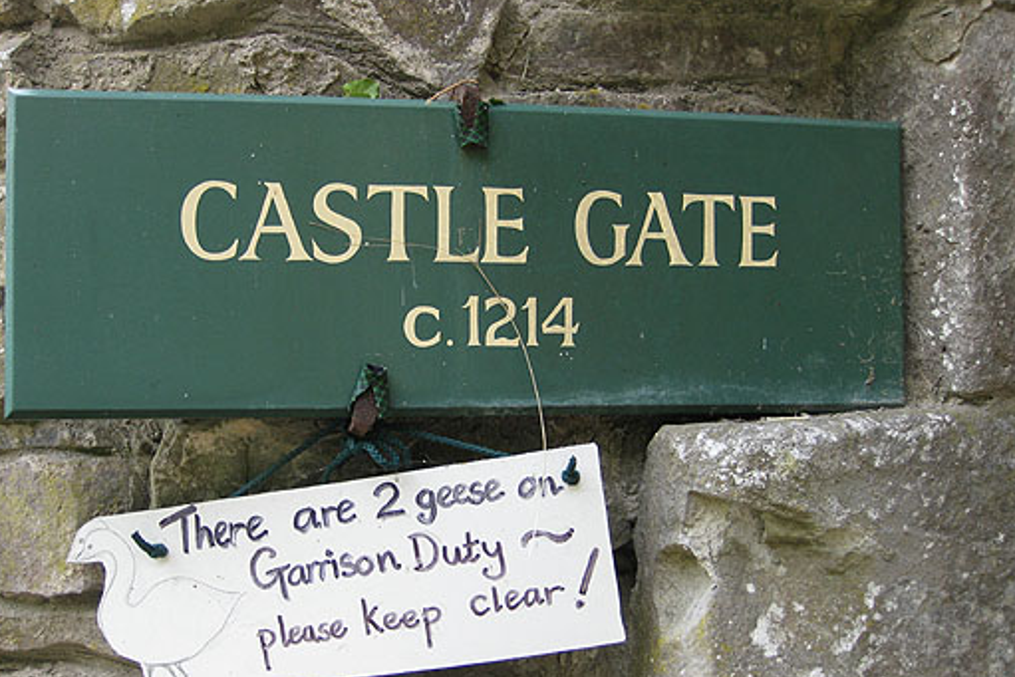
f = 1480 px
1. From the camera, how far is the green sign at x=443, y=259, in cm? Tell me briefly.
About 93.3 centimeters from the camera.
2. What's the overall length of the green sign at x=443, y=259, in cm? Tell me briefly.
It's about 55.6 centimeters long.
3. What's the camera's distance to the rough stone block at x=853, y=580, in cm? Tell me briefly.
Depth: 91.2 centimeters.
